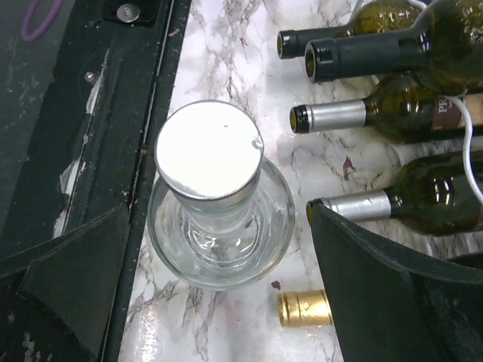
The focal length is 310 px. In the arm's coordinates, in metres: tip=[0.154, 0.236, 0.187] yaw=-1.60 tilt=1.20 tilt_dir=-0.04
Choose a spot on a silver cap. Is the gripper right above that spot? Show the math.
Silver cap: pixel (209, 143)
Going straight down, the gripper lands at: (218, 214)
Gap right in the image: about -0.001 m
Gap up in the image: about 0.008 m
Image right, in the arm's axes = (cos(yaw), sin(yaw)) = (cos(-1.60), sin(-1.60)) = (-0.029, -1.000)
Image up, in the arm's axes = (-sin(yaw), cos(yaw)) = (1.000, -0.029)
Move = gap right * image right + gap up * image up = -0.001 * (-0.029, -1.000) + 0.008 * (1.000, -0.029) = (0.008, 0.001) m
Goal = tip + move = (0.154, 0.236) + (0.008, 0.001) = (0.162, 0.237) m
Length of the move = sqrt(0.008^2 + 0.001^2) = 0.008 m
Lined up (within 0.02 m)? 0.008 < 0.02, so yes
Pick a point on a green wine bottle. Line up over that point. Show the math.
Green wine bottle: pixel (430, 196)
Going straight down, the gripper lands at: (218, 214)
Gap right in the image: about 0.179 m
Gap up in the image: about 0.036 m
Image right, in the arm's axes = (cos(yaw), sin(yaw)) = (cos(-1.60), sin(-1.60)) = (-0.029, -1.000)
Image up, in the arm's axes = (-sin(yaw), cos(yaw)) = (1.000, -0.029)
Move = gap right * image right + gap up * image up = 0.179 * (-0.029, -1.000) + 0.036 * (1.000, -0.029) = (0.031, -0.180) m
Goal = tip + move = (0.154, 0.236) + (0.031, -0.180) = (0.185, 0.056) m
Length of the move = sqrt(0.031^2 + (-0.180)^2) = 0.183 m
Already lined up (within 0.02 m)? 0.183 >= 0.02, so no
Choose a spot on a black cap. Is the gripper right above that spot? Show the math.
Black cap: pixel (300, 123)
Going straight down, the gripper lands at: (218, 214)
Gap right in the image: about 0.075 m
Gap up in the image: about 0.112 m
Image right, in the arm's axes = (cos(yaw), sin(yaw)) = (cos(-1.60), sin(-1.60)) = (-0.029, -1.000)
Image up, in the arm's axes = (-sin(yaw), cos(yaw)) = (1.000, -0.029)
Move = gap right * image right + gap up * image up = 0.075 * (-0.029, -1.000) + 0.112 * (1.000, -0.029) = (0.110, -0.078) m
Goal = tip + move = (0.154, 0.236) + (0.110, -0.078) = (0.264, 0.158) m
Length of the move = sqrt(0.110^2 + (-0.078)^2) = 0.135 m
Lined up (within 0.02 m)? 0.135 >= 0.02, so no
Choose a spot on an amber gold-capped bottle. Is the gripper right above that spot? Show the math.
Amber gold-capped bottle: pixel (300, 308)
Going straight down, the gripper lands at: (218, 214)
Gap right in the image: about 0.066 m
Gap up in the image: about -0.052 m
Image right, in the arm's axes = (cos(yaw), sin(yaw)) = (cos(-1.60), sin(-1.60)) = (-0.029, -1.000)
Image up, in the arm's axes = (-sin(yaw), cos(yaw)) = (1.000, -0.029)
Move = gap right * image right + gap up * image up = 0.066 * (-0.029, -1.000) + (-0.052) * (1.000, -0.029) = (-0.054, -0.064) m
Goal = tip + move = (0.154, 0.236) + (-0.054, -0.064) = (0.100, 0.172) m
Length of the move = sqrt((-0.054)^2 + (-0.064)^2) = 0.084 m
Lined up (within 0.02 m)? 0.084 >= 0.02, so no
